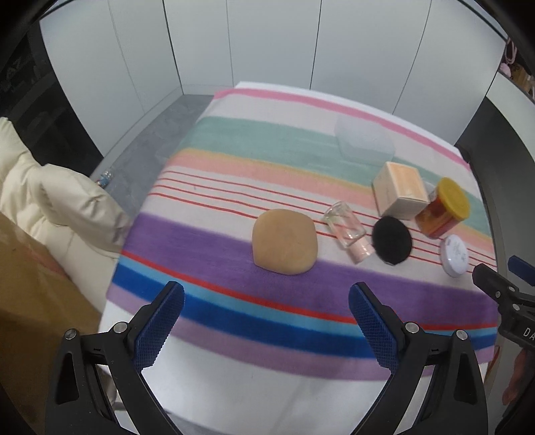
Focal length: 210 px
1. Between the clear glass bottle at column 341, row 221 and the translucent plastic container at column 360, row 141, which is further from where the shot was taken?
Looks like the translucent plastic container.
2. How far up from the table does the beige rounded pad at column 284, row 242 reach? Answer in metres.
It's 0.016m tall.
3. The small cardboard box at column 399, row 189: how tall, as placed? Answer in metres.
It's 0.045m tall.
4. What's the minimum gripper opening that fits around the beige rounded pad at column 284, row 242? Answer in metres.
0.060m, roughly.
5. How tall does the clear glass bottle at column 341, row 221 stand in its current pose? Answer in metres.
It's 0.022m tall.
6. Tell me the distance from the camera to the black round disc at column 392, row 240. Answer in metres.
It's roughly 0.192m from the lens.
